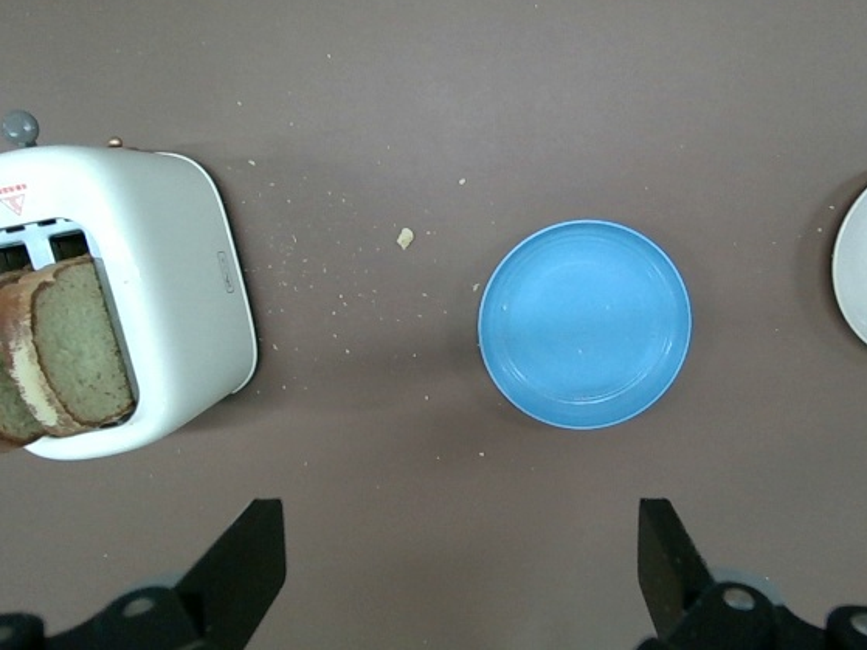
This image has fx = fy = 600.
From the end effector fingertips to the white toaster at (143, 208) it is 38 centimetres.
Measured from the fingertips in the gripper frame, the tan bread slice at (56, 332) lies 27 centimetres to the left, 1 centimetre up and 21 centimetres forward.
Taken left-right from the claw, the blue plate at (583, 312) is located 9 centimetres to the right.
